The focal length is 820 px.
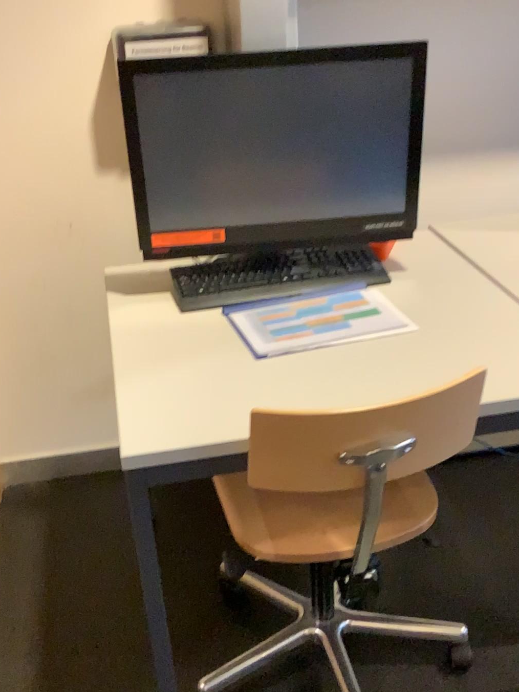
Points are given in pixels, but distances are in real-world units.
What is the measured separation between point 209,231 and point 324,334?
0.36m

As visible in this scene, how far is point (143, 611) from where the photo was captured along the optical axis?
53.5 inches

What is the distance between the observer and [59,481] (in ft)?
7.85

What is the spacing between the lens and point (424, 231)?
6.84 feet

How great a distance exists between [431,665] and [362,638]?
164 millimetres

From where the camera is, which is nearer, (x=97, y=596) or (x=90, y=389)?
(x=97, y=596)

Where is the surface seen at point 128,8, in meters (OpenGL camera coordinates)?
(-0.30, 0.78, -1.91)

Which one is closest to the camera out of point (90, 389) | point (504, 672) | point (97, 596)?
point (504, 672)

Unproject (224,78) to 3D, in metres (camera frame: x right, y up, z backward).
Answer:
(-0.07, 0.50, -1.56)

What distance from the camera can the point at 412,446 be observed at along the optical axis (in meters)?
1.22

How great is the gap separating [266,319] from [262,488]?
419mm

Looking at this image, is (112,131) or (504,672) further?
(112,131)

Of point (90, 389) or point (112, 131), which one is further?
point (90, 389)

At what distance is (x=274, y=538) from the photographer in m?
1.43

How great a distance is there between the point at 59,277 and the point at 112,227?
7.8 inches

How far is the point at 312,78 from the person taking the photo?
158cm

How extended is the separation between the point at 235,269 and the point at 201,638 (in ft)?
2.71

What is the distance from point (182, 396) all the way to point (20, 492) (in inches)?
48.3

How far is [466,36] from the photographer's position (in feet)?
6.84

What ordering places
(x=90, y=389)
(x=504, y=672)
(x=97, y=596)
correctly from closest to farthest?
1. (x=504, y=672)
2. (x=97, y=596)
3. (x=90, y=389)

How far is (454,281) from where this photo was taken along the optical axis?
171 cm

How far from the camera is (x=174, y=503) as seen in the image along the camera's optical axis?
2.26 m

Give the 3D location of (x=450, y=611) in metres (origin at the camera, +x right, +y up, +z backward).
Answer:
(0.43, -0.60, -1.82)
